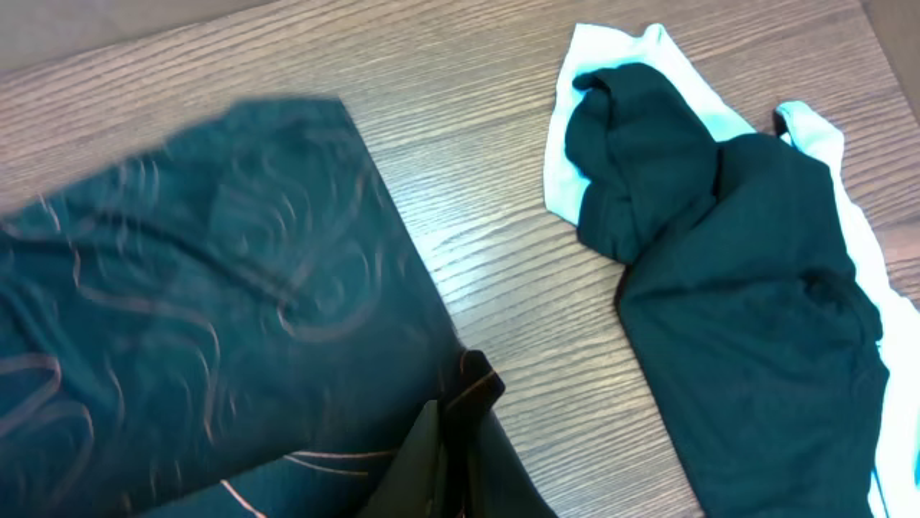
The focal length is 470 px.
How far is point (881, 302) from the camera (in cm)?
38.1
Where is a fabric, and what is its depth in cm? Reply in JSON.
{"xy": [749, 314], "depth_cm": 35.5}
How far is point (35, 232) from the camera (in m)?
0.38
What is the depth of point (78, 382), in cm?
36.0
